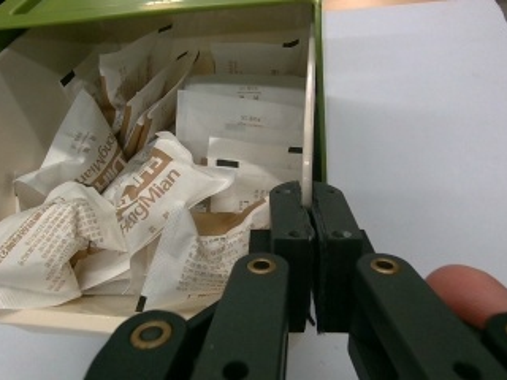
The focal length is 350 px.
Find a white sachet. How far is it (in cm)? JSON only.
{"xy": [13, 271], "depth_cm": 10.6}
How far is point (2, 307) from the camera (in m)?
0.11
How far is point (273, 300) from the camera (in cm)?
6.2
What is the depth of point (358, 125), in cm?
25.5
